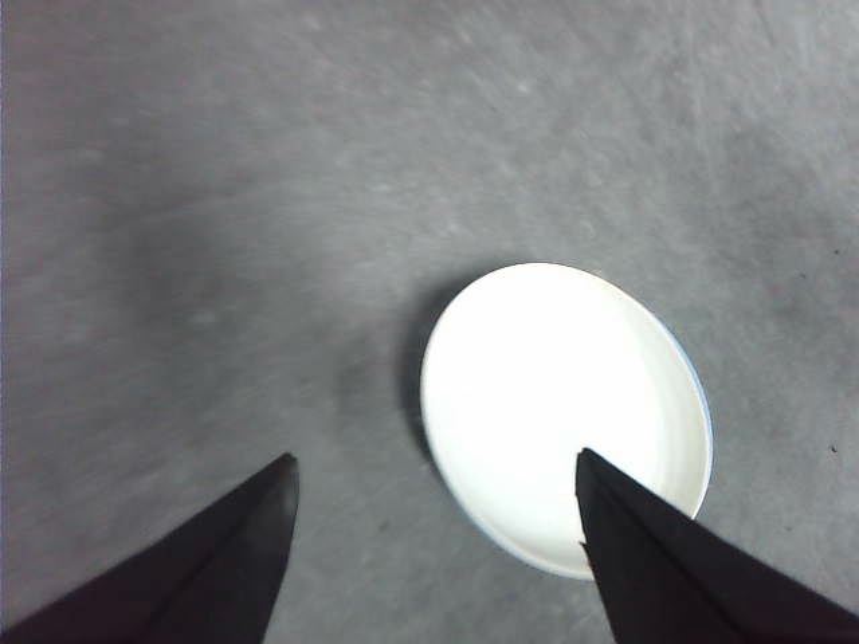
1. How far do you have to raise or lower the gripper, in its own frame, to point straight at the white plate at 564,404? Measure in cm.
12.9 cm down.
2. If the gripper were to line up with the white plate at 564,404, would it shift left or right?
Right.
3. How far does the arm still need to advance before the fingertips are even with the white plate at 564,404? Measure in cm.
26.8 cm.
